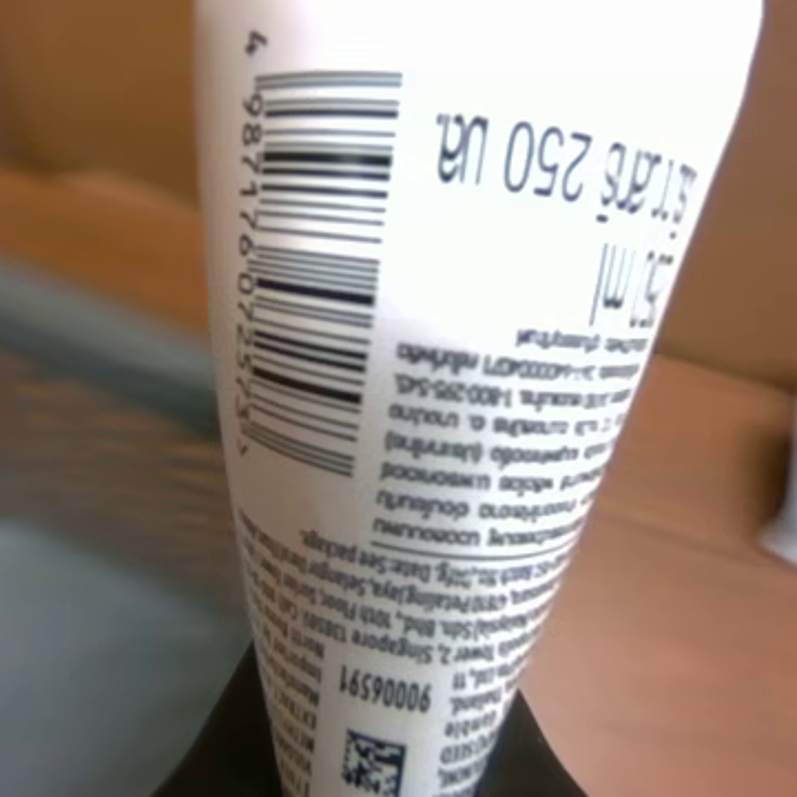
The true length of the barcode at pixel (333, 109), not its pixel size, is 3.1 centimetres.
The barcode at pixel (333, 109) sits 5.3 centimetres from the camera.
